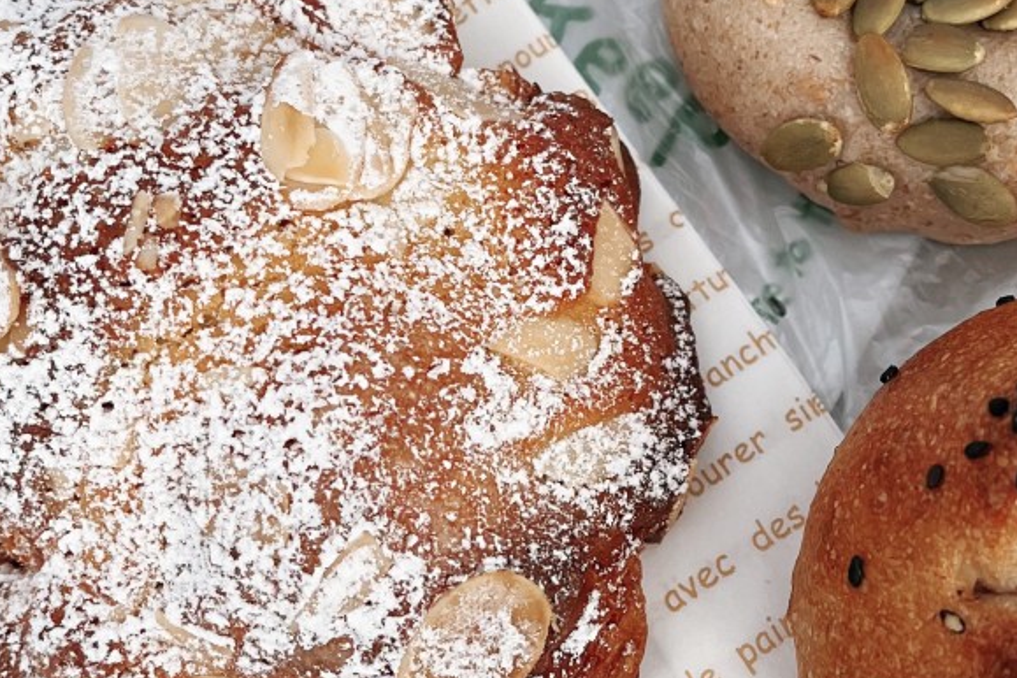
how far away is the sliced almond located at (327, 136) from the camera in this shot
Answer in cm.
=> 30.0
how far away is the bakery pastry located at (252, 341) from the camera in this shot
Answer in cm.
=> 29.9
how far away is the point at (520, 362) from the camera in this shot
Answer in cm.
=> 30.6
